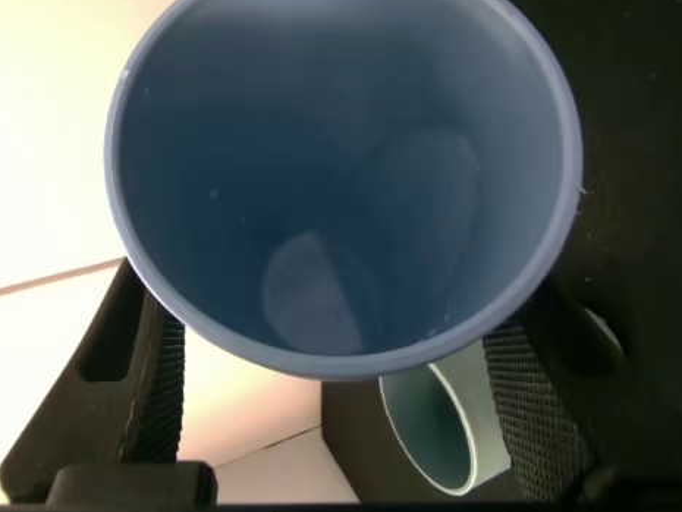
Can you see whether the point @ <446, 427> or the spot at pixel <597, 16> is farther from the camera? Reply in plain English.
Of the point @ <446, 427> and the spot at pixel <597, 16>, the one with the larger depth is the point @ <446, 427>.
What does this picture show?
A close-up view into a blue cup between two dark gripper fingers, with a pale cup with a green inside behind it on a dark surface.
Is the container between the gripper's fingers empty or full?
It looks empty
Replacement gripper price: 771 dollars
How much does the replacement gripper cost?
The replacement gripper costs 771 dollars.
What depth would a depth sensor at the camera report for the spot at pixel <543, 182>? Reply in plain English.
The distance from the camera to the spot at pixel <543, 182> is 8.0 cm.
